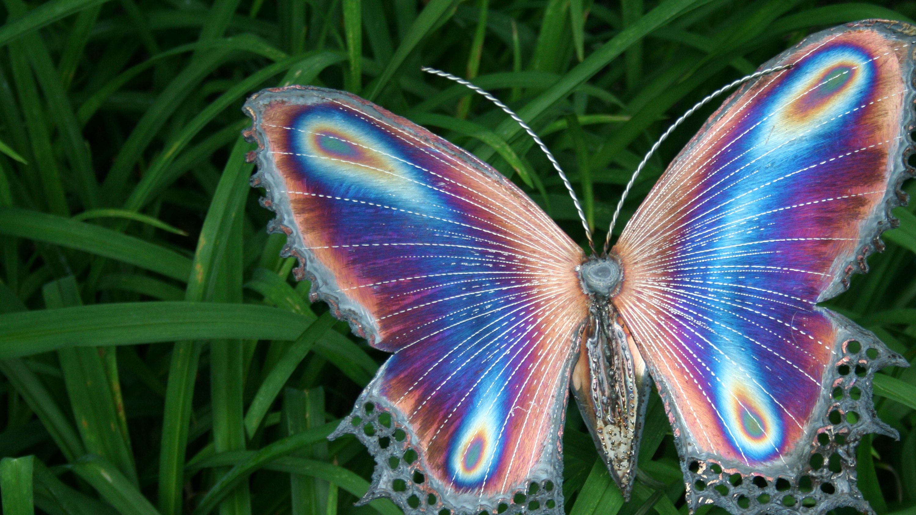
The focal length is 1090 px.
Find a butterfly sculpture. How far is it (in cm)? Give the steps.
Location: (609, 305)
Edges: (340, 315), (879, 247)
Size in the image = sqrt((879 - 340)**2 + (315 - 247)**2) = 543 px
Real size ~ 21.0 cm
Distance = focal length * real size / size in the image = 1090 * 21.0 / 543 = 42.2 cm
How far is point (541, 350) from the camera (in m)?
0.431
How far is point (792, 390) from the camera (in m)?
0.418
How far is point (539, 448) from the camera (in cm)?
42.7
